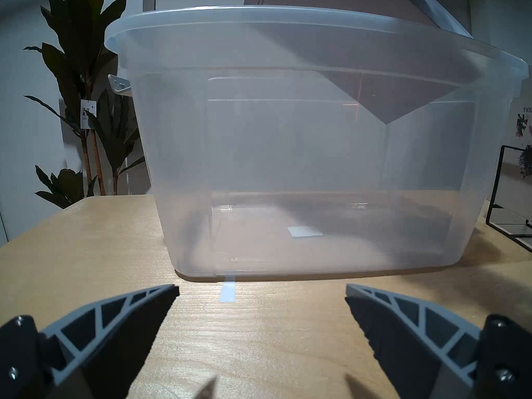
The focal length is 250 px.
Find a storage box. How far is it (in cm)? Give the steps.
Pixel: (313, 141)
Edge pixels: (315, 8), (320, 273)
Span in the image = sqrt((320 - 315)^2 + (273 - 8)^2) = 265 px
Real span: about 22.5 cm
Depth = focal length * real span / span in the image = 250 * 22.5 / 265 = 21.2 cm
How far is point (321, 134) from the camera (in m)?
0.196
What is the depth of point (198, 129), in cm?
19.0
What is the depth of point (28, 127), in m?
1.280
